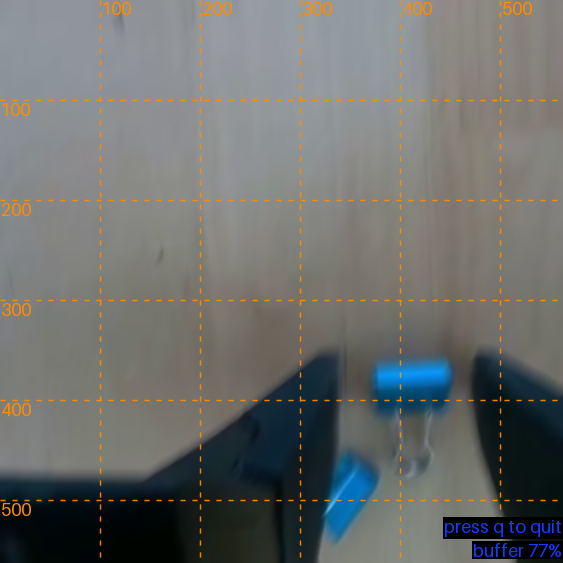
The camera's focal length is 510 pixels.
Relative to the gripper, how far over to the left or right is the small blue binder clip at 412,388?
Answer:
right 0.4 cm
